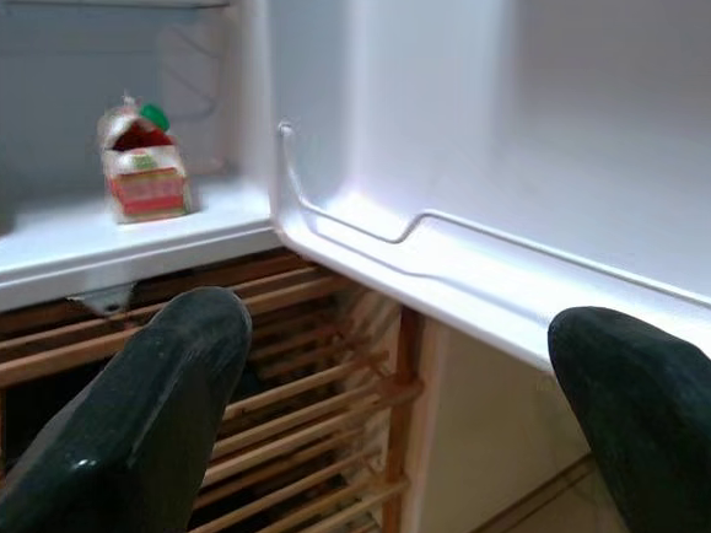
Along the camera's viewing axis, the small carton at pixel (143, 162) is 17.7 in out.
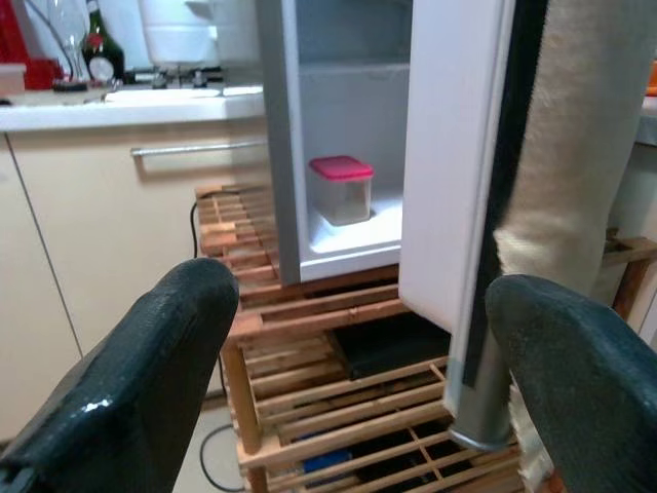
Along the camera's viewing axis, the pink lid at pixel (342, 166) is 20.4 in out.
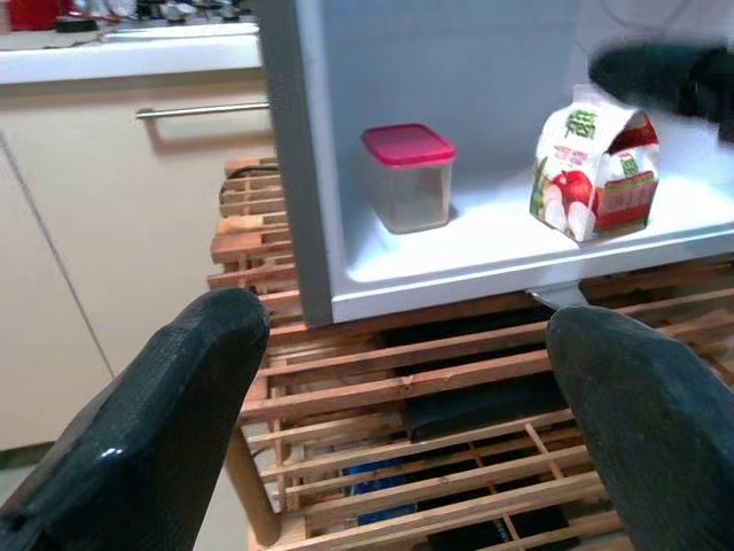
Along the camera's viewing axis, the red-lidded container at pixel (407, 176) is 14.1 in out.
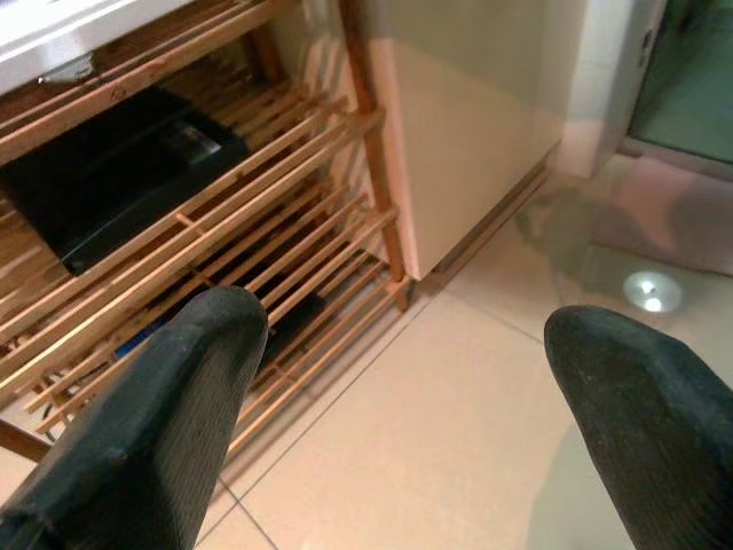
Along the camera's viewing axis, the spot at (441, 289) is 37.6 in out.
